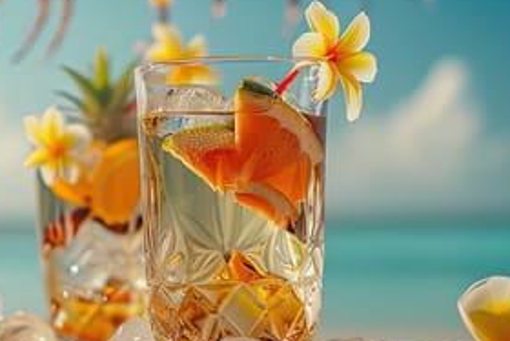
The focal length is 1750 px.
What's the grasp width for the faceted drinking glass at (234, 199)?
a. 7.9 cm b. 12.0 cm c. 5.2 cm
a.
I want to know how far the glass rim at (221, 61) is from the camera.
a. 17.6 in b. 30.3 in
b.
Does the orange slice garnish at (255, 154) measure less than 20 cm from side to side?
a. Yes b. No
a.
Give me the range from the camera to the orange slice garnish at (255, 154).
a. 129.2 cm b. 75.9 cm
b.
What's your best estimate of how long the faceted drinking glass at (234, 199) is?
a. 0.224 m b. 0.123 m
b.
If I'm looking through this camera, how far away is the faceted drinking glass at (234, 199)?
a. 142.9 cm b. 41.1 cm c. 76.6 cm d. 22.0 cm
c.
